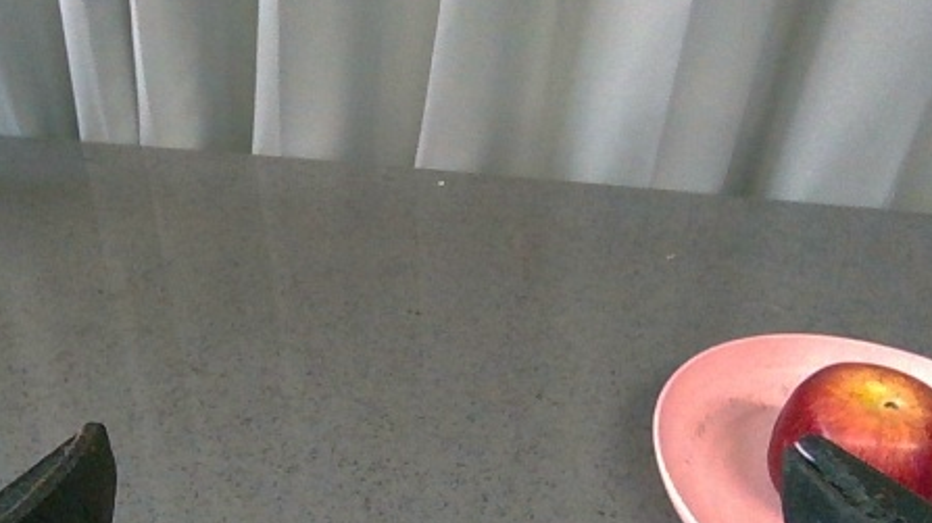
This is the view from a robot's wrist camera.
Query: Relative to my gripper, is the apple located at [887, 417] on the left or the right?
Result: Right.
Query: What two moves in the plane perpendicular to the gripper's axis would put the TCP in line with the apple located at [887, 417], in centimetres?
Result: 22 cm right and 16 cm down.
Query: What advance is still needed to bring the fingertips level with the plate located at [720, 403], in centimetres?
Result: Around 30 cm.
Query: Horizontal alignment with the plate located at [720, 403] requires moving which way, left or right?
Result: Right.
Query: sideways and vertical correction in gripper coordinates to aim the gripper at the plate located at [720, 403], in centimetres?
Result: 19 cm right and 22 cm down.
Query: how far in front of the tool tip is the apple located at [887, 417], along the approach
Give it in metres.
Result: Around 0.21 m.
